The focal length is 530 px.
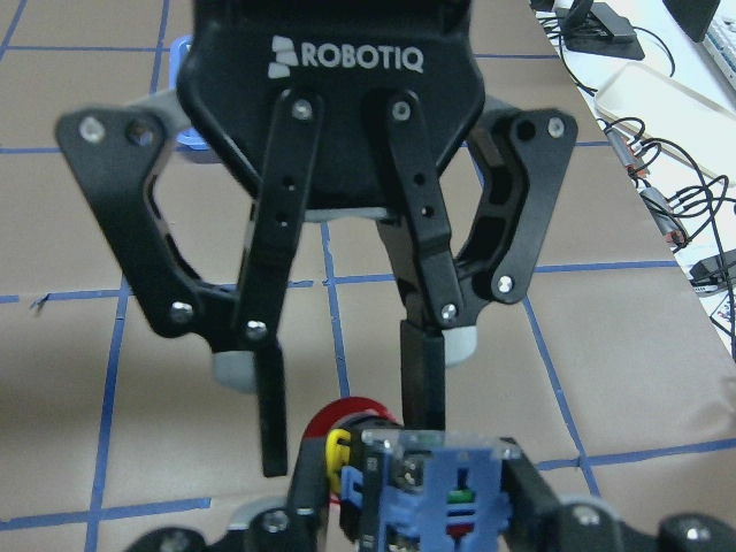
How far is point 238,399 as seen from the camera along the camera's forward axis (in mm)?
556

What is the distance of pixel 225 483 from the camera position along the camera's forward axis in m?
0.508

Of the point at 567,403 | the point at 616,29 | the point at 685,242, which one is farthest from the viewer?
the point at 616,29

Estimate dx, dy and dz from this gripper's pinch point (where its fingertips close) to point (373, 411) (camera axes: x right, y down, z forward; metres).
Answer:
(-0.011, -0.010, 0.032)

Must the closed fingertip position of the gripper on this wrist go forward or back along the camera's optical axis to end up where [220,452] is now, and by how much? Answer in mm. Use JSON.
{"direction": "forward", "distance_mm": 364}

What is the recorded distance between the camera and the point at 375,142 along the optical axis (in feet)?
0.531

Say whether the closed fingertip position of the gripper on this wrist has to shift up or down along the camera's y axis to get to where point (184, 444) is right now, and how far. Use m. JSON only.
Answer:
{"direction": "down", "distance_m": 0.107}

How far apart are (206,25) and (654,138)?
999mm

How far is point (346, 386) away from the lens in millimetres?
578

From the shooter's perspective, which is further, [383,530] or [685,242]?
[685,242]

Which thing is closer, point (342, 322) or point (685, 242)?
point (342, 322)

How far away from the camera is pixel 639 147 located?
947 mm

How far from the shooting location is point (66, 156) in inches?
5.51

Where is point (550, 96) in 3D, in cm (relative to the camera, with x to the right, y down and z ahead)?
(31.2, -31.4, 92.2)

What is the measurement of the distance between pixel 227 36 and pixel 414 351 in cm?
11.4

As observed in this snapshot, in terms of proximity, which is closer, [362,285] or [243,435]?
[243,435]

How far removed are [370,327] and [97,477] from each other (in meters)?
0.314

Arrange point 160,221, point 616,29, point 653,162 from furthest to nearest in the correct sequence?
1. point 616,29
2. point 653,162
3. point 160,221

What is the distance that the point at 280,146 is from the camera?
0.494ft

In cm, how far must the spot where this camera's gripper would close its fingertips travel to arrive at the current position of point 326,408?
5.5

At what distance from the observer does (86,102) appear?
2.617ft

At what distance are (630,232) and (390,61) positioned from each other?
27.48 inches

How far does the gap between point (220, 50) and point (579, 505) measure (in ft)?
0.471

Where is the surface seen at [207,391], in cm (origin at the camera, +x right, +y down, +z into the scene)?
(-16.9, 11.9, 55.8)

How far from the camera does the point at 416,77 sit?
0.160m

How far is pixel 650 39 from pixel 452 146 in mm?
1328

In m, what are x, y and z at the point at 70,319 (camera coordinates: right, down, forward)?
(-0.330, 0.046, 0.589)
